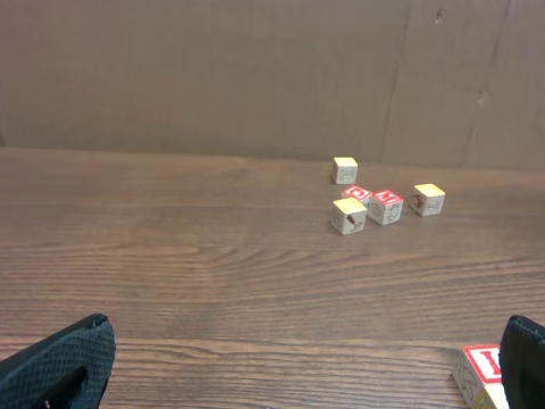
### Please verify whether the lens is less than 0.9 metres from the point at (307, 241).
Yes

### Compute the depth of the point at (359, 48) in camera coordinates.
About 0.53 metres

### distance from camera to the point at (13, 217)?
About 0.45 metres

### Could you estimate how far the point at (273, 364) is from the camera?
About 0.28 metres

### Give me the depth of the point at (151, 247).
About 0.41 metres

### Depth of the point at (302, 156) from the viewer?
About 0.63 metres

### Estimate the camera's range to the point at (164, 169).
About 0.57 metres

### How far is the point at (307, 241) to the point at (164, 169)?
About 0.27 metres

